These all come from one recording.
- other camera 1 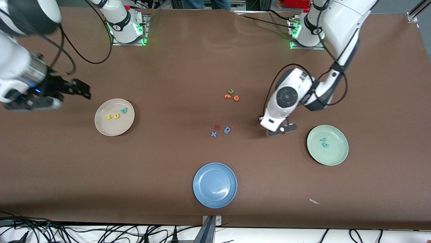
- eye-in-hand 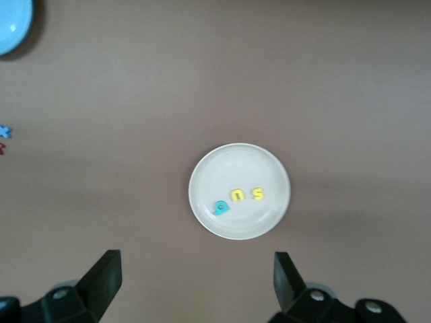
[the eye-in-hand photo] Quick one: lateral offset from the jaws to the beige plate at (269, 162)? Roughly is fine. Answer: Right: 12 centimetres.
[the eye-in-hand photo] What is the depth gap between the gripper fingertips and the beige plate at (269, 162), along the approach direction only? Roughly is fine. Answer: 36 centimetres.
